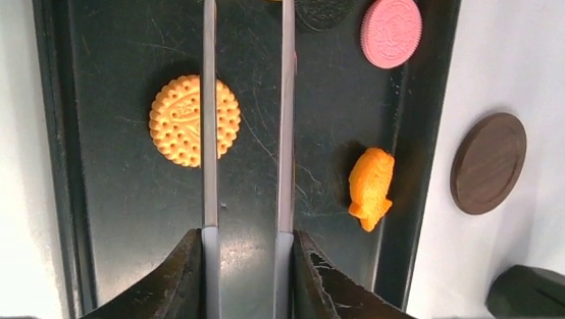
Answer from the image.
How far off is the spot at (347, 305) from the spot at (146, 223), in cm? It's about 17.8 centimetres.
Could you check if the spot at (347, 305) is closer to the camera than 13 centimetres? Yep
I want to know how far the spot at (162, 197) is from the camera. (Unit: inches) Approximately 9.4 inches.
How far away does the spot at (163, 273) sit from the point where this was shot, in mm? Looks like 99 millimetres.
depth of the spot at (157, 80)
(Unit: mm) Roughly 221 millimetres.
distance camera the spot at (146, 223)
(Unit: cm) 23.6 centimetres.
